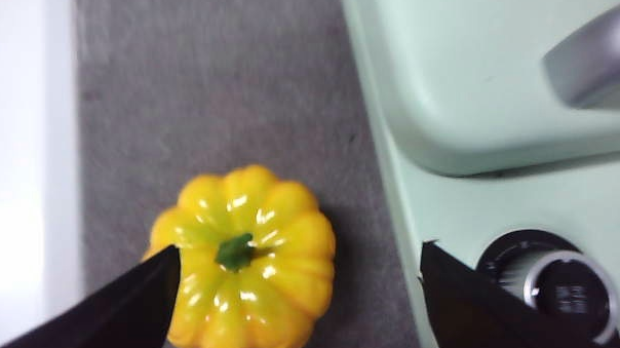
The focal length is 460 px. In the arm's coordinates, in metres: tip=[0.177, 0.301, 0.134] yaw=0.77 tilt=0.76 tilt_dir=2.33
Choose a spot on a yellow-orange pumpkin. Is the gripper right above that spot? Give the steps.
Yellow-orange pumpkin: at (245, 263)
Spot straight below the gripper: (298, 282)
Offset right in the picture ≈ -0.021 m
Offset up in the picture ≈ 0.007 m
Picture right, in the arm's axes = (cos(yaw), sin(yaw)) = (cos(0.77), sin(0.77)) = (0.718, 0.696)
Picture up, in the arm's axes = (-sin(yaw), cos(yaw)) = (-0.696, 0.718)
Move = offset right * picture right + offset up * picture up = -0.021 * (0.718, 0.696) + 0.007 * (-0.696, 0.718) = (-0.020, -0.010) m
Target = tip + move = (0.177, 0.301) + (-0.020, -0.010) = (0.157, 0.291) m
Distance to move = sqrt((-0.020)^2 + (-0.010)^2) = 0.022 m
Lined up (within 0.02 m)? 0.022 >= 0.02, so no
